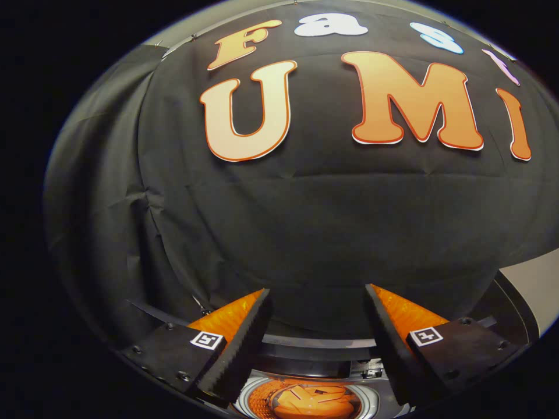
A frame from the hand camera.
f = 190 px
- What distance separates the black booth wall at pixel (x=319, y=215) from the point at (x=372, y=247) in centimetres? Number only.
= 16.3
- how about the point at (x=372, y=247), is it farther than 22 centimetres from the camera
Return a boolean.
= True
- What depth does the camera see the point at (x=459, y=267) at in centimetres? Number only.
= 33.5
